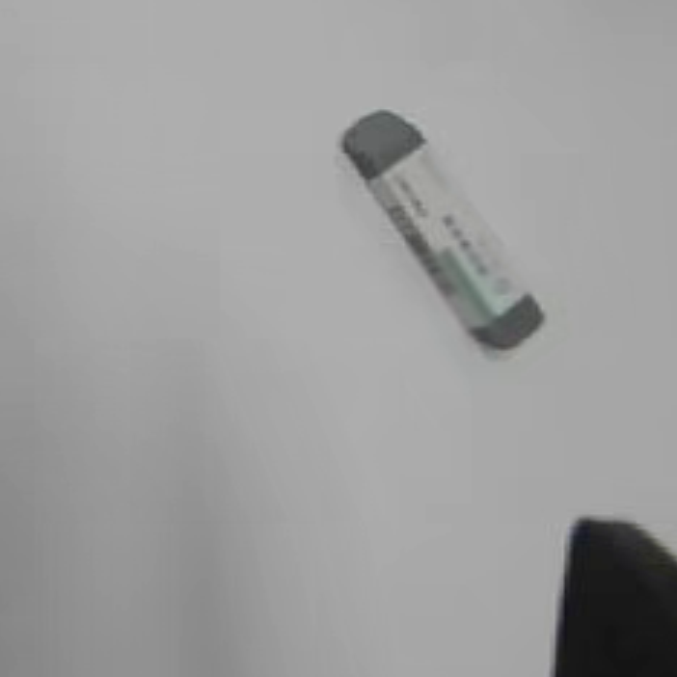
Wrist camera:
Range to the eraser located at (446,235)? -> 0.340 metres
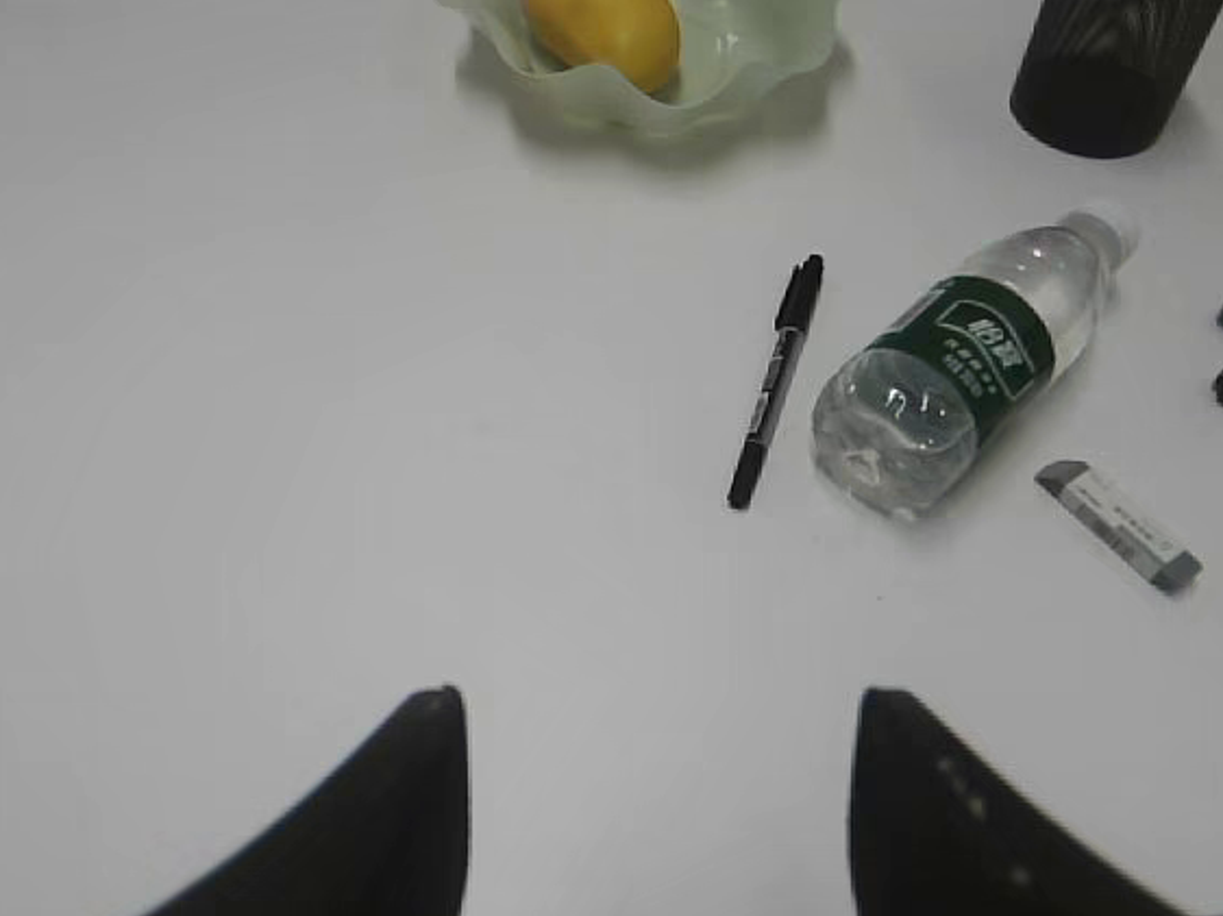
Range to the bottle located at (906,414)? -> 0.380 metres
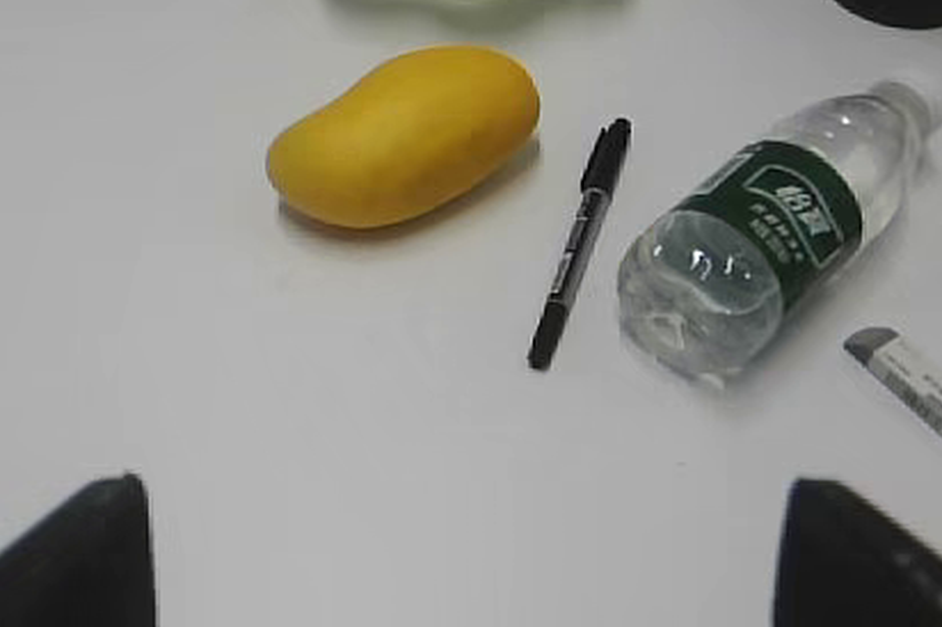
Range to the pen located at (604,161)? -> 0.485 metres
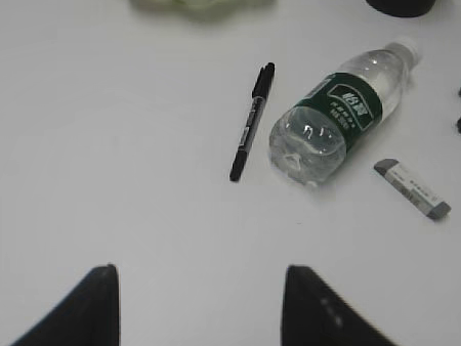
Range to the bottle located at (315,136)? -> 0.382 metres
